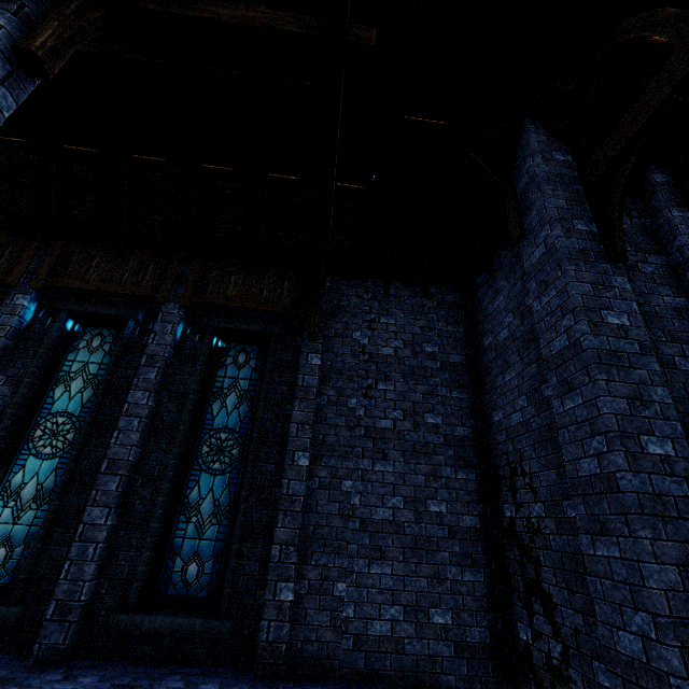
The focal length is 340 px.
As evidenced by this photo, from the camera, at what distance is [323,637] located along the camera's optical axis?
509 cm

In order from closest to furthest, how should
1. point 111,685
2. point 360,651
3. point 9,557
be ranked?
1. point 111,685
2. point 360,651
3. point 9,557

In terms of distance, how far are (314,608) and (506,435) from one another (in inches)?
161

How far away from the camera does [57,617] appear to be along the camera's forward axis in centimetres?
485

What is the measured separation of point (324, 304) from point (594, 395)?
5.19m

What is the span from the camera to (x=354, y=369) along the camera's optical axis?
23.1 ft

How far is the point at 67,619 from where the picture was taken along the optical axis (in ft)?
15.9

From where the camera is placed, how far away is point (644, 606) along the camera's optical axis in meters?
2.93

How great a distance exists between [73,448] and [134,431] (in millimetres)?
1037

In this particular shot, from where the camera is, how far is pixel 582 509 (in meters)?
3.70

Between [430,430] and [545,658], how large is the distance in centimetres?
338

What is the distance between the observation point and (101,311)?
23.3 ft

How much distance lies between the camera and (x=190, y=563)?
5691mm

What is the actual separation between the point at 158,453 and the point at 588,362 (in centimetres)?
672

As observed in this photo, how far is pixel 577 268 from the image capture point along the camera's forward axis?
4391mm

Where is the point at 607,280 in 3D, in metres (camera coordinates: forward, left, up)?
(4.35, -3.32, 0.81)

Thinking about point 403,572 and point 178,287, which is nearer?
point 403,572

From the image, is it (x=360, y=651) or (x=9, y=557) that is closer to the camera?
(x=360, y=651)

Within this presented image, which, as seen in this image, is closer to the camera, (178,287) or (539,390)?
(539,390)

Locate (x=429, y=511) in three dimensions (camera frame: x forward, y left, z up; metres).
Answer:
(5.99, -1.47, -2.91)

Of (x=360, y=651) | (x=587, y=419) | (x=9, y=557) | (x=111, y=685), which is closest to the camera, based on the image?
(x=587, y=419)

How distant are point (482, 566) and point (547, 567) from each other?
56.0 inches

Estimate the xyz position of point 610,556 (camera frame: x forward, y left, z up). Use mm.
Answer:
(3303, -2554, -2028)
